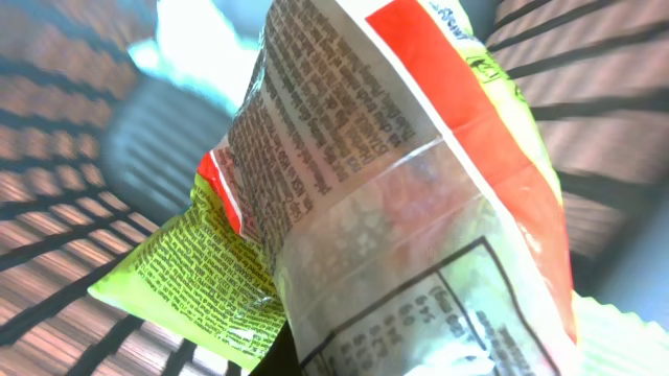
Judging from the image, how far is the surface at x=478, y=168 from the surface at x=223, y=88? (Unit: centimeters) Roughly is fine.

28 centimeters

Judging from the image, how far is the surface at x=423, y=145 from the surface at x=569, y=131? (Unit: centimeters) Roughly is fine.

11 centimeters

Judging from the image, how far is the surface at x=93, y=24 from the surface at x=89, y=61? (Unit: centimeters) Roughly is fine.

3 centimeters

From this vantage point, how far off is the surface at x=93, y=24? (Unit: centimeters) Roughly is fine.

22 centimeters

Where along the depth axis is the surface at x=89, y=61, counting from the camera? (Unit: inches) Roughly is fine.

9 inches

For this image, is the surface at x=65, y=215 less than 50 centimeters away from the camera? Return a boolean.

true

